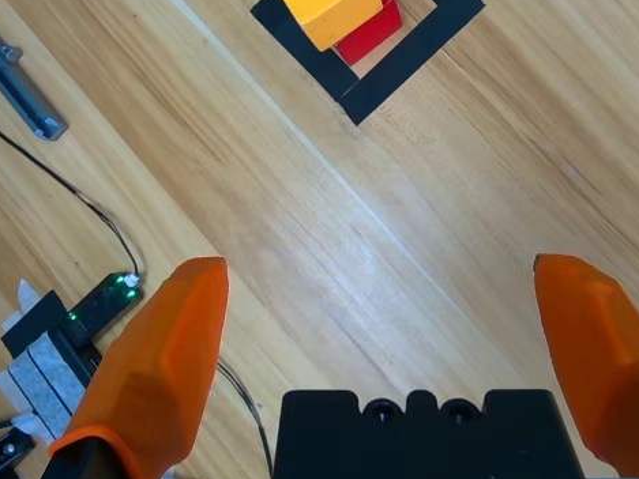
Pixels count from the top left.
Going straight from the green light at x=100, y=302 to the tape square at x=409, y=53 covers 25 centimeters.
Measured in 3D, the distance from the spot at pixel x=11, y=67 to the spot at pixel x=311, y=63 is 21 centimeters.
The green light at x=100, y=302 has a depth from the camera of 36 centimeters.
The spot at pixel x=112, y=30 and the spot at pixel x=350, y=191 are 20 centimeters apart.
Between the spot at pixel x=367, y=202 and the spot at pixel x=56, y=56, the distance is 24 centimeters.
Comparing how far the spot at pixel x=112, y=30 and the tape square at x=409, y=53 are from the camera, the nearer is the tape square at x=409, y=53.
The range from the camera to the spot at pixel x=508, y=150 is 30 centimeters.
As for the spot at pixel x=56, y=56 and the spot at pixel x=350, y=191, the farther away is the spot at pixel x=56, y=56.
